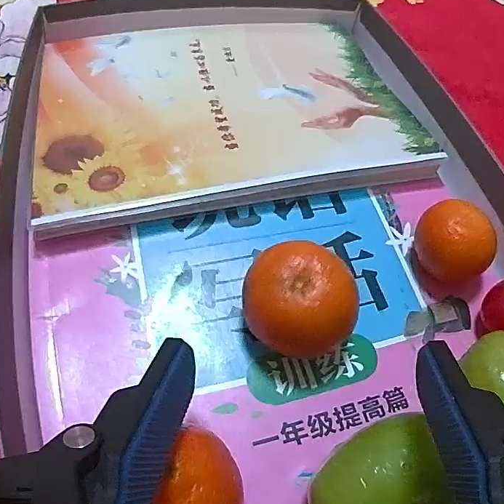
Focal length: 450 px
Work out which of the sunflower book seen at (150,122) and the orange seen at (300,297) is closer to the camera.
The orange.
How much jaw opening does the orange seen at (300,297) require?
~3.9 cm.
